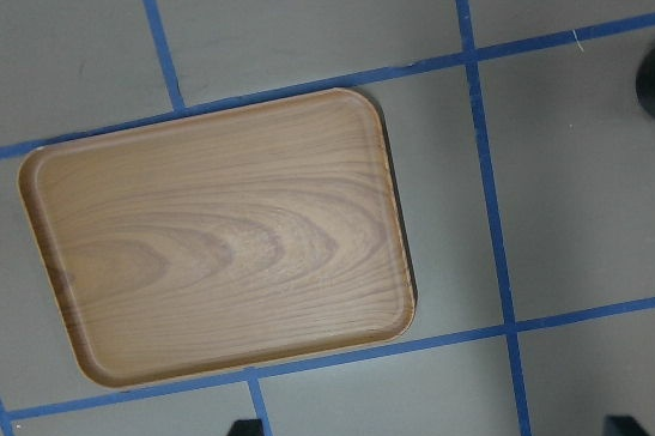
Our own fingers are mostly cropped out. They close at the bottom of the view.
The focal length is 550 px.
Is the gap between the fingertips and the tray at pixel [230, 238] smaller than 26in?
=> Yes
